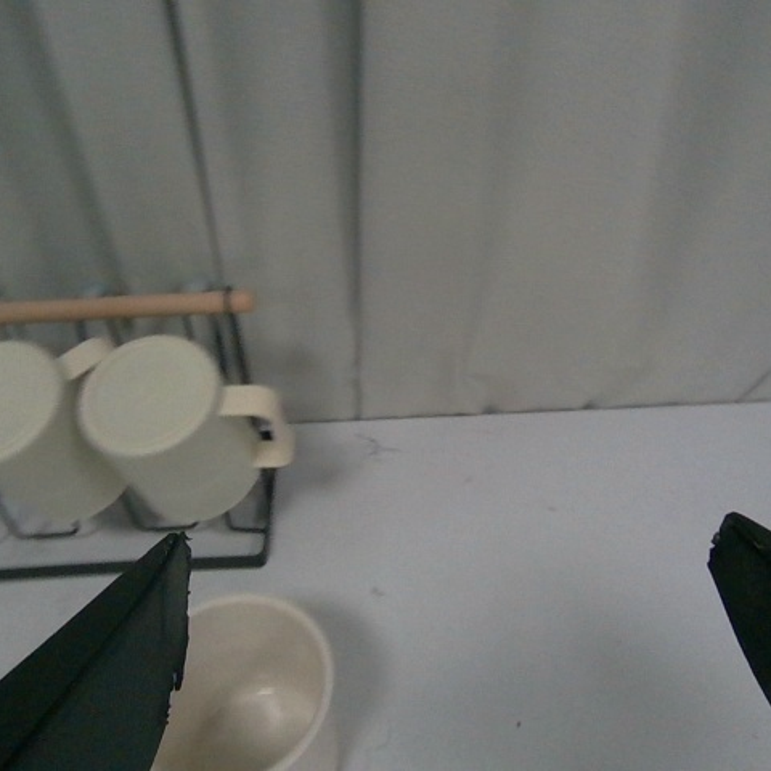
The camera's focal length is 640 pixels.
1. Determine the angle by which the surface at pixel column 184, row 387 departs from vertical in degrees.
64
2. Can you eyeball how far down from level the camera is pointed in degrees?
38
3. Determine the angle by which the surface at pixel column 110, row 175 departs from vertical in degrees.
5
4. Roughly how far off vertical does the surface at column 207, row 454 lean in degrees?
13
